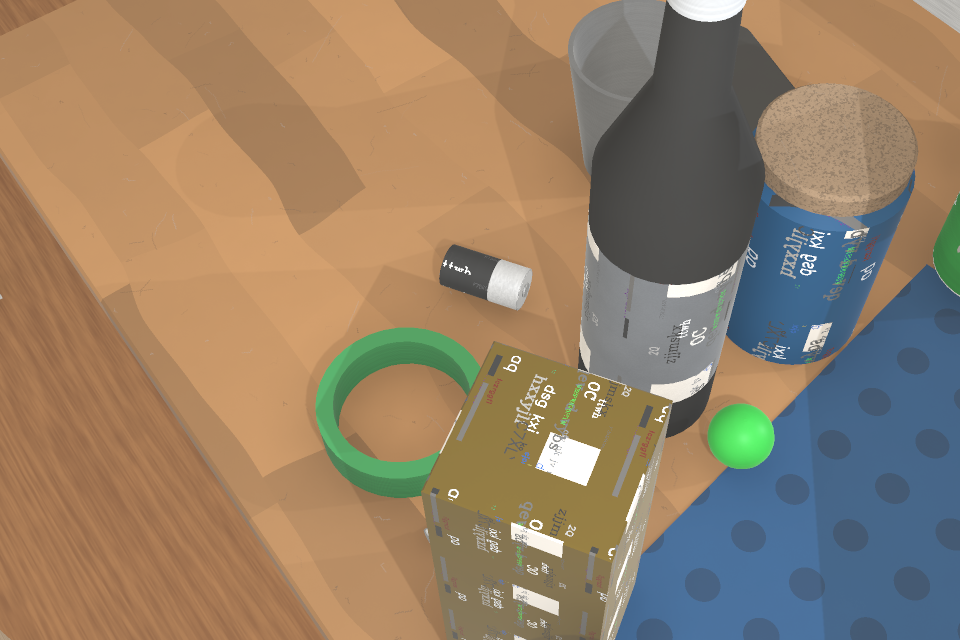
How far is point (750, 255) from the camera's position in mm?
615

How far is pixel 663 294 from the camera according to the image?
1.756 feet

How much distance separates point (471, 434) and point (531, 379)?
3.3 centimetres

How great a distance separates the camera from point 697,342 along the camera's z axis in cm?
57.5

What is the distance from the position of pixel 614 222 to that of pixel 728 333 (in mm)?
194

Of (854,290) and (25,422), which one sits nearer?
(854,290)

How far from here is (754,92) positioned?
0.785m

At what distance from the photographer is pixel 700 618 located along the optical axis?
1.953ft

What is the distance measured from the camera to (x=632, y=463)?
43.2cm

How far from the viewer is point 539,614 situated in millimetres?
485

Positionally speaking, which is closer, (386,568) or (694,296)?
(694,296)

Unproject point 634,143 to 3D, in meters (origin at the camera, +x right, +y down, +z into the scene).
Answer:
(0.064, -0.073, 0.489)

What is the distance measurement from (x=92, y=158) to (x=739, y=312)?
435 millimetres

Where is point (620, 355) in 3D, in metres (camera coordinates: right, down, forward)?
(0.071, 0.018, 0.590)

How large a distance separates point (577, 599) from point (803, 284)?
0.236 metres

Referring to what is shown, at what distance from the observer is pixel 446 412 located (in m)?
0.667

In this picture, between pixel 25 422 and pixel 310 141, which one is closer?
pixel 310 141
